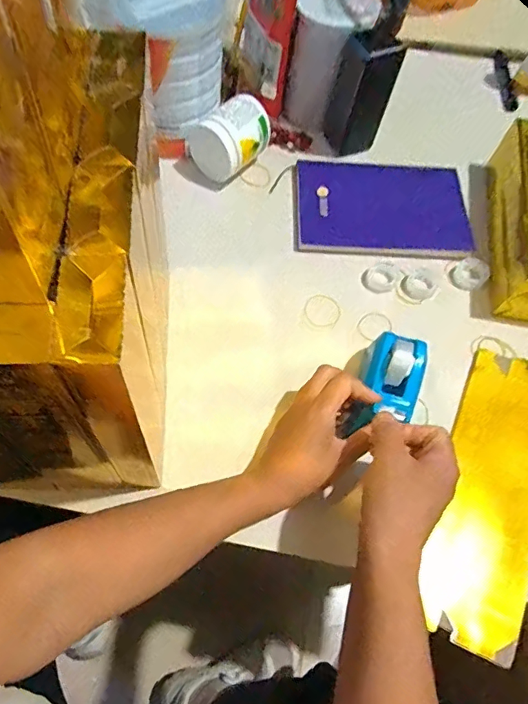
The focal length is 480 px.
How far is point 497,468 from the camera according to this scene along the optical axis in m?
0.511

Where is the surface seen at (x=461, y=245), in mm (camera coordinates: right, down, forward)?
(234, -123, 655)

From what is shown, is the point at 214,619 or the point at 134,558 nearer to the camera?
the point at 134,558

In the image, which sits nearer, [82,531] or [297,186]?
[82,531]

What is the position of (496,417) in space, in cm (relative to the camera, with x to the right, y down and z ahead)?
(24.0, 7.6, 54.3)

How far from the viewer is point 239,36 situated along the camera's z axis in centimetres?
75.2

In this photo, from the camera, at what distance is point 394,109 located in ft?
2.509

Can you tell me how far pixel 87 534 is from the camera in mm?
301

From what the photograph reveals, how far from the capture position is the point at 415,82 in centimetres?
80.0

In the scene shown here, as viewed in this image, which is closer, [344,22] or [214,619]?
[344,22]

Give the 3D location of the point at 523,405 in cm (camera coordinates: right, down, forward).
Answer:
(27.0, 6.4, 55.0)

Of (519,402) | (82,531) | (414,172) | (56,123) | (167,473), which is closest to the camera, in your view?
(56,123)

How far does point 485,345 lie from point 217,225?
0.349 meters

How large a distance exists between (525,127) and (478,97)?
165mm

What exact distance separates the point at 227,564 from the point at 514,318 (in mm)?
647

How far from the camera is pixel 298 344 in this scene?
1.863 feet

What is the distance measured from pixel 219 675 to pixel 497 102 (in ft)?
3.177

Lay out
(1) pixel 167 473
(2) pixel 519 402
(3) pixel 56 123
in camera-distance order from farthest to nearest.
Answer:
(2) pixel 519 402
(1) pixel 167 473
(3) pixel 56 123

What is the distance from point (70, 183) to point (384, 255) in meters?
0.435

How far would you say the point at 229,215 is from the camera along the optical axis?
25.76 inches

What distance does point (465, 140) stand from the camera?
2.488 feet

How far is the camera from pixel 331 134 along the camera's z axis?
0.703m

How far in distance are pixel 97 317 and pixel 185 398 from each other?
0.860 feet
